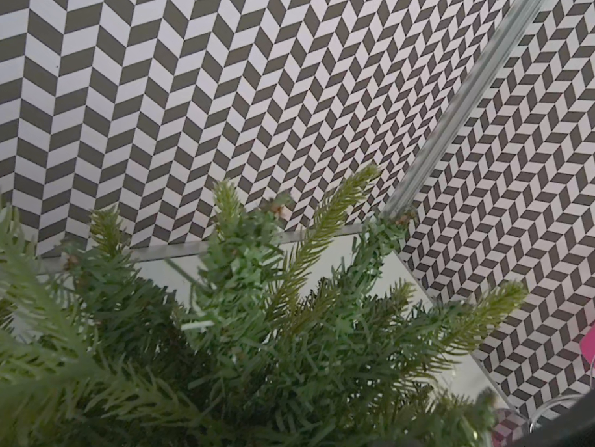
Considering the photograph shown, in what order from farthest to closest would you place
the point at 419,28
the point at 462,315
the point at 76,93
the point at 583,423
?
the point at 419,28 → the point at 76,93 → the point at 462,315 → the point at 583,423

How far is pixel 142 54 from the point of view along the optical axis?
43.5 cm

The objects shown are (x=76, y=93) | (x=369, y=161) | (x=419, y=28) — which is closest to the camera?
(x=76, y=93)

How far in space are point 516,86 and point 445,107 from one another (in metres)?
0.12

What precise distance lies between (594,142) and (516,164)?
0.12 m

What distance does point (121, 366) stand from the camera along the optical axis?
0.480ft

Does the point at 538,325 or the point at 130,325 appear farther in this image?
the point at 538,325

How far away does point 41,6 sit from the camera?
14.55 inches

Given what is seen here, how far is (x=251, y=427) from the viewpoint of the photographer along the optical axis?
6.10 inches

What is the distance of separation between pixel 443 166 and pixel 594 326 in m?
0.35

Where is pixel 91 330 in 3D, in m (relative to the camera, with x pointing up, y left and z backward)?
(-0.031, 0.063, -0.148)

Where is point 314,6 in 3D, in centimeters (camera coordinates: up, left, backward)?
(23.0, -2.3, -48.3)

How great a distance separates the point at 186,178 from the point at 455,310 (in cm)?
45.9

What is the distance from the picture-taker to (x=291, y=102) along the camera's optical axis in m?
0.57

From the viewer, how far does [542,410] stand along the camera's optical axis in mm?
707

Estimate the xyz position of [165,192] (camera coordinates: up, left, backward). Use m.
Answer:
(0.038, 0.161, -0.581)

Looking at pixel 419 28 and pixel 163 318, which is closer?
pixel 163 318

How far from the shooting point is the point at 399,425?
0.14m

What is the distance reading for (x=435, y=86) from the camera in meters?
0.70

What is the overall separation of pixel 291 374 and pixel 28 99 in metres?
0.38

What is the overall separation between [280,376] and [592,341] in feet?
2.08

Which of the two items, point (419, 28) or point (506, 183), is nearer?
point (419, 28)

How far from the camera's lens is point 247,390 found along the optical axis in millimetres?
160
